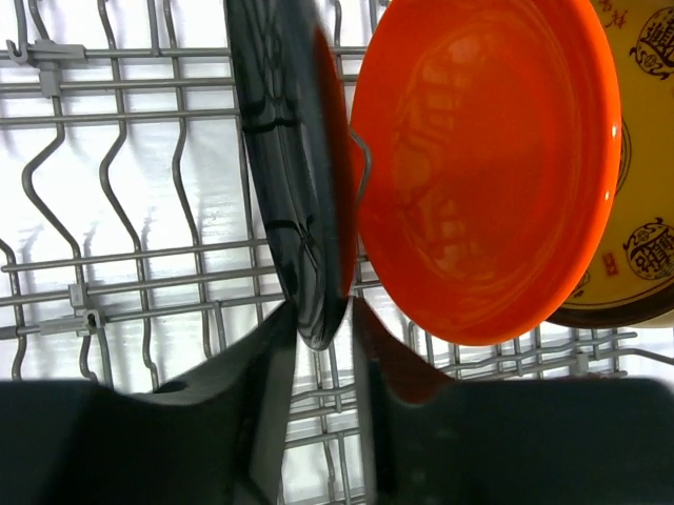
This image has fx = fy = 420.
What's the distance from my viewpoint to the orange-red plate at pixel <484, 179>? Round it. ~15 centimetres
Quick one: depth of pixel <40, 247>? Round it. ~20 centimetres
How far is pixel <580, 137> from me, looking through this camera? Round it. ~11 centimetres
